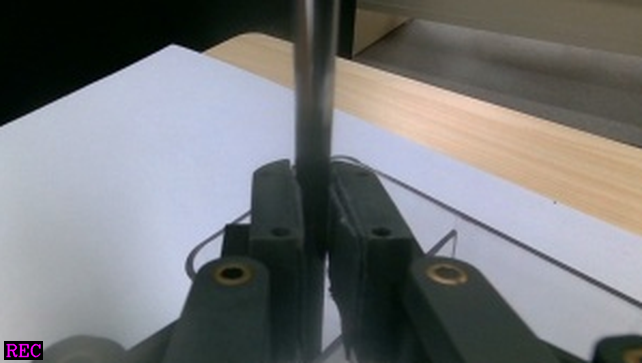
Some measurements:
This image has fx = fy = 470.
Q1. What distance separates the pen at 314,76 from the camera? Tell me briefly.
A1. 0.08 metres.

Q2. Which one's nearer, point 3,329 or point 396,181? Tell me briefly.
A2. It looks like point 3,329 is nearer.

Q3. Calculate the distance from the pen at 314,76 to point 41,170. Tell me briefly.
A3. That's roughly 0.33 metres.

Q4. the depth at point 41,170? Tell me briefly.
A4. 0.33 metres from the camera.

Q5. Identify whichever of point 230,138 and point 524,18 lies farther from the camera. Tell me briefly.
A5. I'd go with point 524,18.

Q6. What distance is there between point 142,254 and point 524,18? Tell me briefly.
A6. Approximately 1.30 metres.

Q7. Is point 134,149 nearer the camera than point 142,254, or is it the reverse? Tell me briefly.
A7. The nearer one is point 142,254.

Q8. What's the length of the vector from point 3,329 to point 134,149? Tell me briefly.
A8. Roughly 0.15 metres in a straight line.

